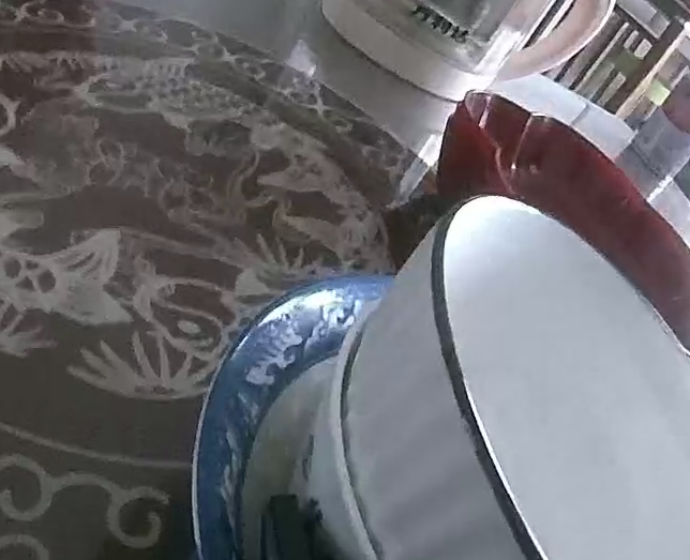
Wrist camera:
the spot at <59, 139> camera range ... 0.232 metres.
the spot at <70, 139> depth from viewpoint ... 0.235 metres.
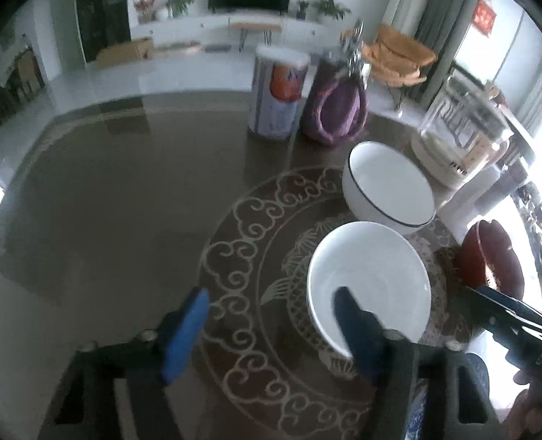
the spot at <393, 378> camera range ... 0.048 metres.
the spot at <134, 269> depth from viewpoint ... 0.182 metres.
